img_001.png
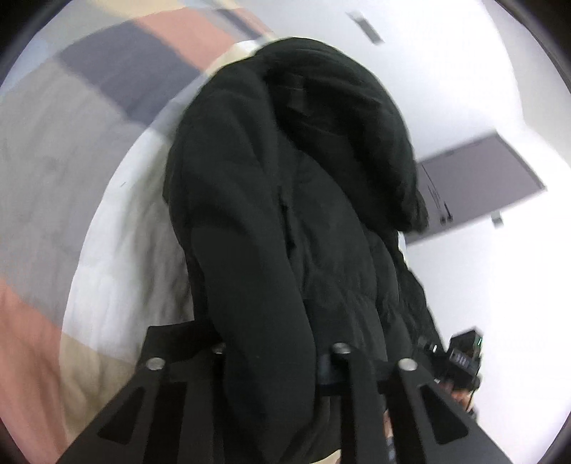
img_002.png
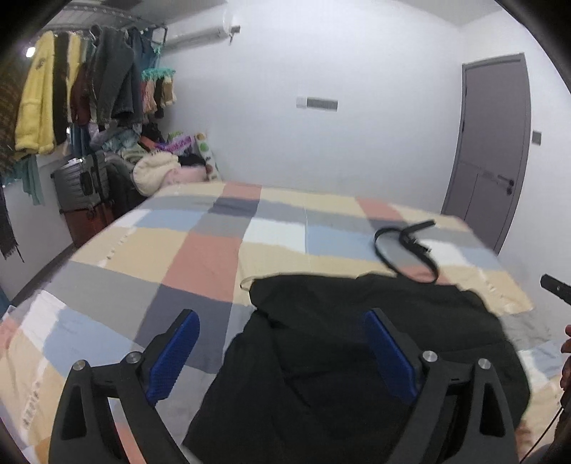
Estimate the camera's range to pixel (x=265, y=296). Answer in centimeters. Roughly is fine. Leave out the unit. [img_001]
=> 8
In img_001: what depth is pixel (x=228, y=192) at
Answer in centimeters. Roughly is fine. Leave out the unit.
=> 8
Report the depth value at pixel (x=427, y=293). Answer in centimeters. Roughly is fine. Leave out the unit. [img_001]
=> 123
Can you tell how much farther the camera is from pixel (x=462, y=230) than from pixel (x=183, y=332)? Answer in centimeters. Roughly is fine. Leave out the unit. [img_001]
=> 112
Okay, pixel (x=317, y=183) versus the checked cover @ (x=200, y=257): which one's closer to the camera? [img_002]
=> checked cover @ (x=200, y=257)
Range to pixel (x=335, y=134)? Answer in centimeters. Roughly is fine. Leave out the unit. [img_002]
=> 162
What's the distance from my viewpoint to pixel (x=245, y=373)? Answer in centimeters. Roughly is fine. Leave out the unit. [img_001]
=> 6
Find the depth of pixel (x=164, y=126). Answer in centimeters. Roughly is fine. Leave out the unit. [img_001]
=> 13
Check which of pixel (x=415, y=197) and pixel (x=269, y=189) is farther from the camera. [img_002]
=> pixel (x=415, y=197)
